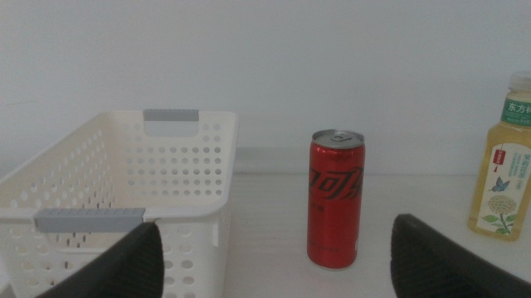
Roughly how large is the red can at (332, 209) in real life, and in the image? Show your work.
Actual size: about 14.9 cm
Edges: (329, 267), (338, 130)
Size in pixels = sqrt((338 - 329)^2 + (267 - 130)^2) = 137 px
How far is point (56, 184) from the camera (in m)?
0.369
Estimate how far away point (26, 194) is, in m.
0.322
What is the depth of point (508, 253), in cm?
44.9
